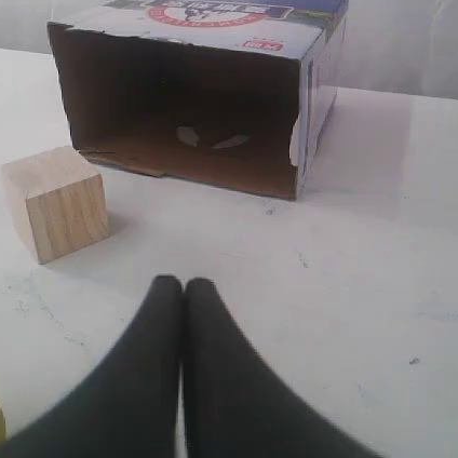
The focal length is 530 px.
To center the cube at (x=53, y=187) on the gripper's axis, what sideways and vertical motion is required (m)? 0.091 metres to the left and 0.071 metres down
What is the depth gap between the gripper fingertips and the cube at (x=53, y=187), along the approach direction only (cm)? 26.0 centimetres
